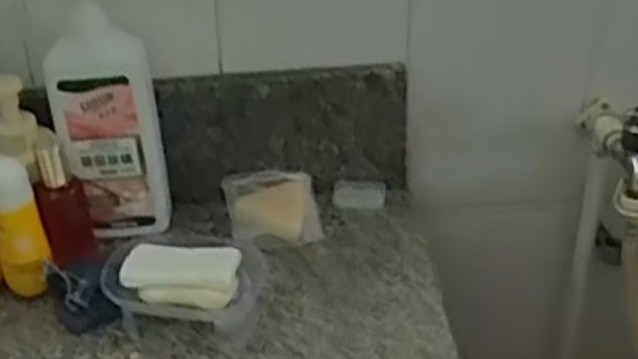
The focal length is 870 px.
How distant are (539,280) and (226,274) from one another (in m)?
0.485

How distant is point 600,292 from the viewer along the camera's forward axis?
3.657 ft

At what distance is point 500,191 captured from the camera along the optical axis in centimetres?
100.4

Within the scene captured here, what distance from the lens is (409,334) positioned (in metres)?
0.791

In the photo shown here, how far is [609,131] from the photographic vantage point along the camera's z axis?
3.024ft

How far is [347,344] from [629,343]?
0.553 meters

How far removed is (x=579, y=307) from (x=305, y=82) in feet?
1.673

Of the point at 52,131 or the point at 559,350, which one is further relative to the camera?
the point at 559,350

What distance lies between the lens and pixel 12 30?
84.5 cm

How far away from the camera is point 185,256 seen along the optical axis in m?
0.810

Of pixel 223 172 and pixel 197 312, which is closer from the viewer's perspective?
pixel 197 312

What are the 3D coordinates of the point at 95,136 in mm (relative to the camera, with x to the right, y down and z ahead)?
(-218, -42, 840)

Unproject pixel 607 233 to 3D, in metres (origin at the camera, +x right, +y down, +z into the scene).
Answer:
(0.331, 0.061, 1.008)

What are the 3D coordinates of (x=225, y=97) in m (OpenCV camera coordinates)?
(-0.094, -0.082, 0.869)

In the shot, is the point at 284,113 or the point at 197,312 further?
the point at 284,113

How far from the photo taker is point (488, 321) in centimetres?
115.3

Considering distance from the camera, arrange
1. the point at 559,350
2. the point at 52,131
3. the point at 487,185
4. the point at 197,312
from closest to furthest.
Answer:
the point at 197,312 → the point at 52,131 → the point at 487,185 → the point at 559,350

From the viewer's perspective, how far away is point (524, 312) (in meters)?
1.142

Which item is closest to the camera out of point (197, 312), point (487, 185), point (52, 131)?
point (197, 312)

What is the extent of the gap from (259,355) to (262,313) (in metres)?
0.043

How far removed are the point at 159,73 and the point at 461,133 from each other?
32.1 cm

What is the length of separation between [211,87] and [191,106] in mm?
34

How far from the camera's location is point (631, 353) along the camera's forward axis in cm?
118.4
